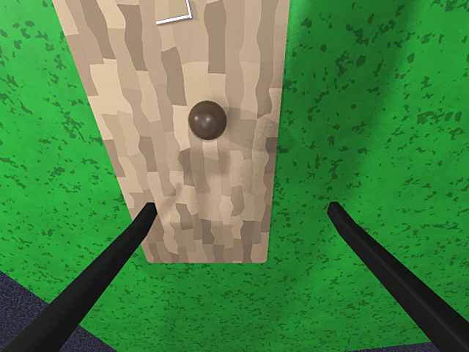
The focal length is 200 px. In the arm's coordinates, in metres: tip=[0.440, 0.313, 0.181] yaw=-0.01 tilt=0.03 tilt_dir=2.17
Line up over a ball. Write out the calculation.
Ball: at (207, 120)
Where the gripper would land: (239, 127)
Error right in the image ~ -0.033 m
Error up in the image ~ 0.020 m
Image right, in the arm's axes = (cos(yaw), sin(yaw)) = (cos(-0.01), sin(-0.01)) = (1.000, -0.010)
Image up, in the arm's axes = (-sin(yaw), cos(yaw)) = (0.010, 1.000)
Move = error right * image right + error up * image up = -0.033 * (1.000, -0.010) + 0.020 * (0.010, 1.000) = (-0.033, 0.020) m
Target = tip + move = (0.440, 0.313) + (-0.033, 0.020) = (0.407, 0.333) m
Distance to move = sqrt((-0.033)**2 + 0.020**2) = 0.039 m
Lined up to begin with (within 0.02 m)? 0.039 >= 0.02, so no
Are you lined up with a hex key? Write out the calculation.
Hex key: at (177, 17)
Where the gripper would land: (239, 127)
Error right in the image ~ -0.062 m
Error up in the image ~ 0.108 m
Image right, in the arm's axes = (cos(yaw), sin(yaw)) = (cos(-0.01), sin(-0.01)) = (1.000, -0.010)
Image up, in the arm's axes = (-sin(yaw), cos(yaw)) = (0.010, 1.000)
Move = error right * image right + error up * image up = -0.062 * (1.000, -0.010) + 0.108 * (0.010, 1.000) = (-0.061, 0.109) m
Target = tip + move = (0.440, 0.313) + (-0.061, 0.109) = (0.379, 0.422) m
Distance to move = sqrt((-0.061)**2 + 0.109**2) = 0.125 m
Lined up (within 0.02 m)? 0.125 >= 0.02, so no
